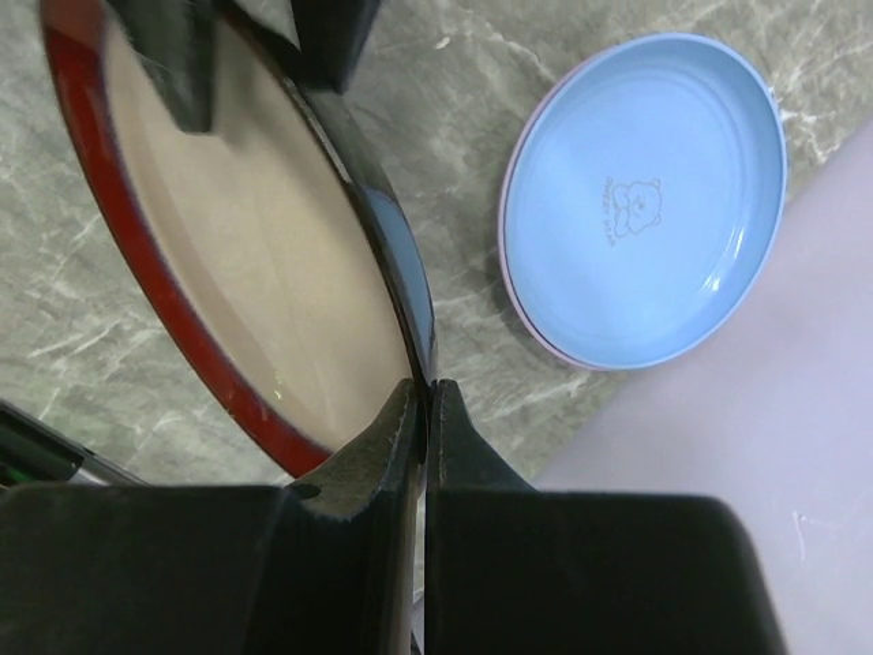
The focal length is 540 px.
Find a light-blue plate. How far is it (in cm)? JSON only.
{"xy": [644, 198], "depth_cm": 34.2}
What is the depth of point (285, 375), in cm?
21.9
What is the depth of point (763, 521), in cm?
30.8
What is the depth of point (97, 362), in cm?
26.1
